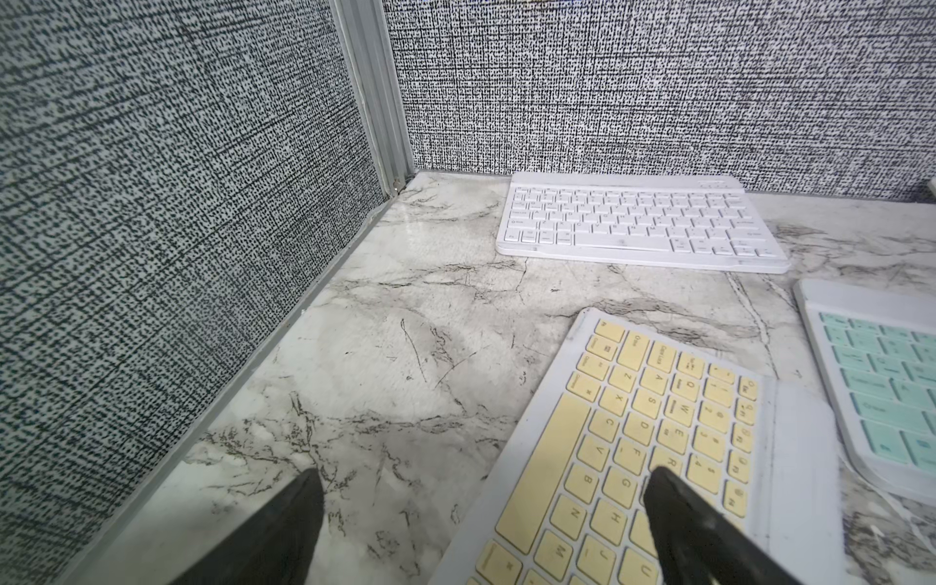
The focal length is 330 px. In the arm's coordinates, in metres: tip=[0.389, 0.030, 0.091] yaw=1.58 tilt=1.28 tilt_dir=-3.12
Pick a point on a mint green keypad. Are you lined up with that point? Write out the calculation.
Mint green keypad: pixel (866, 352)
Where the gripper would land if lowered vertically: (488, 553)
Error right in the picture: about 0.247 m
Error up in the picture: about 0.095 m
Picture right, in the arm's axes = (cos(yaw), sin(yaw)) = (cos(1.58), sin(1.58)) = (-0.009, 1.000)
Picture up, in the arm's axes = (-sin(yaw), cos(yaw)) = (-1.000, -0.009)
Move = error right * picture right + error up * picture up = 0.247 * (-0.009, 1.000) + 0.095 * (-1.000, -0.009) = (-0.097, 0.246) m
Target = tip + move = (0.389, 0.030) + (-0.097, 0.246) = (0.292, 0.276) m
Distance to move = sqrt((-0.097)^2 + 0.246^2) = 0.264 m
Lined up (within 0.02 m)? 0.264 >= 0.02, so no
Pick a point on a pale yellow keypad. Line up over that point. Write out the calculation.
Pale yellow keypad: pixel (609, 520)
Where the gripper would land if lowered vertically: (488, 553)
Error right in the picture: about 0.059 m
Error up in the picture: about 0.011 m
Picture right, in the arm's axes = (cos(yaw), sin(yaw)) = (cos(1.58), sin(1.58)) = (-0.009, 1.000)
Picture up, in the arm's axes = (-sin(yaw), cos(yaw)) = (-1.000, -0.009)
Move = error right * picture right + error up * picture up = 0.059 * (-0.009, 1.000) + 0.011 * (-1.000, -0.009) = (-0.012, 0.059) m
Target = tip + move = (0.389, 0.030) + (-0.012, 0.059) = (0.377, 0.089) m
Distance to move = sqrt((-0.012)^2 + 0.059^2) = 0.060 m
Lined up before the move (within 0.02 m)? 0.060 >= 0.02, so no
